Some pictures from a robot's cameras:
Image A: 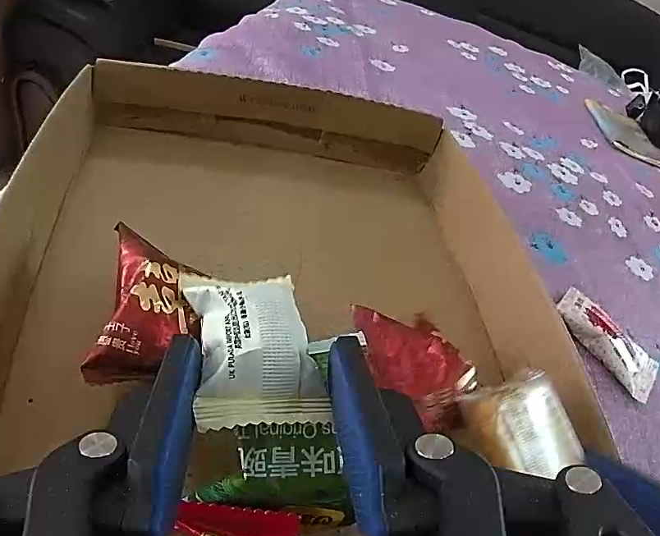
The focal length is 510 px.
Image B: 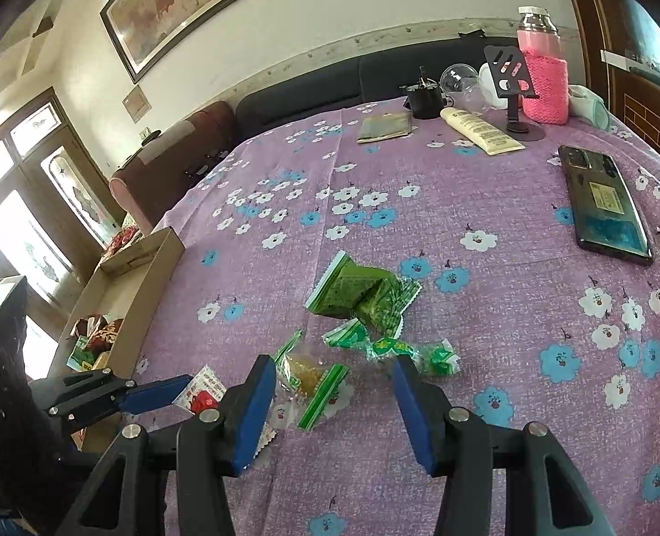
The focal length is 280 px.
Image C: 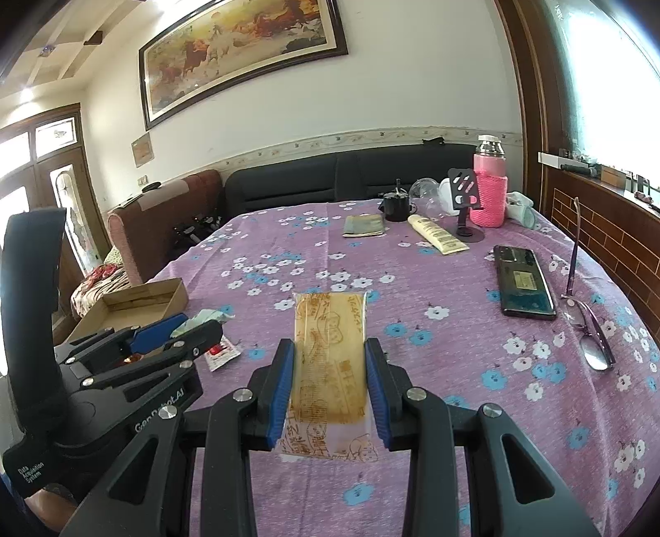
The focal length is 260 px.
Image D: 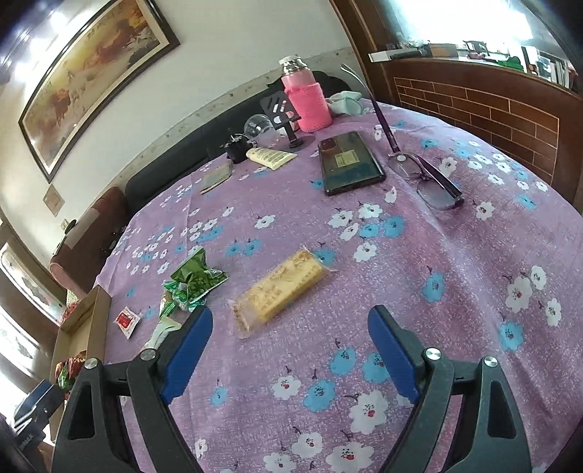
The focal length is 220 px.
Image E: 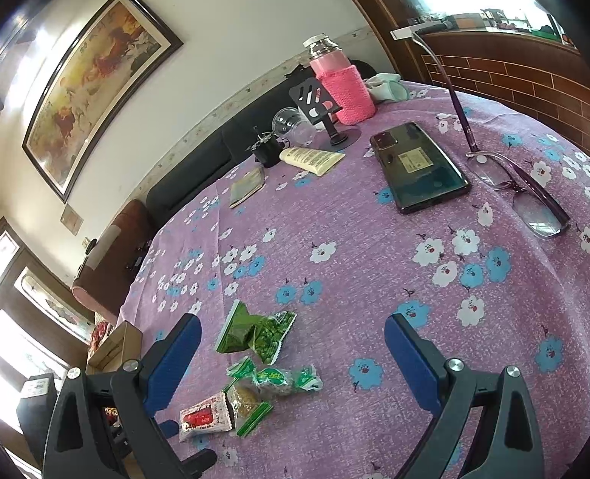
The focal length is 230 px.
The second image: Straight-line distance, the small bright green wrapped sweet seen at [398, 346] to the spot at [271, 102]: 1.65 m.
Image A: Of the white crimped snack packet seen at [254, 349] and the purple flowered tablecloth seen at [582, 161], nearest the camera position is the white crimped snack packet.
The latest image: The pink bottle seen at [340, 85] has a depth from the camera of 0.33 m.
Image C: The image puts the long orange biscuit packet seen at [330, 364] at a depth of 0.11 m.
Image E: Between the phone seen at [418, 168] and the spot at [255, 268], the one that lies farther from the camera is the spot at [255, 268].
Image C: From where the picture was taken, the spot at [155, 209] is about 1.20 m away.
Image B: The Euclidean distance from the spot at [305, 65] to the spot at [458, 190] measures 1.63 m.
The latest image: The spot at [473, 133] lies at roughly 0.18 m from the camera.
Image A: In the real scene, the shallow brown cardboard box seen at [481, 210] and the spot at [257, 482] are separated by 0.17 m, point to point.
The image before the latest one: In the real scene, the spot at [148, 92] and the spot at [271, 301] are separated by 1.90 m, point to point.
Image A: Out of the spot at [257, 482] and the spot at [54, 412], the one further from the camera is the spot at [54, 412].
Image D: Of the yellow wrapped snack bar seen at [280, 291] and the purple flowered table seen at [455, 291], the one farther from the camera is the yellow wrapped snack bar.
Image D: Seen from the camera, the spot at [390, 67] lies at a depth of 0.85 m.
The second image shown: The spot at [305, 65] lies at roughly 1.34 m from the camera.
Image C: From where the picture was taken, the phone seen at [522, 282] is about 0.26 m away.
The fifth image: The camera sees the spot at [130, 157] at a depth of 1.45 m.
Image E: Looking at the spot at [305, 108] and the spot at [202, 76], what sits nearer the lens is the spot at [305, 108].
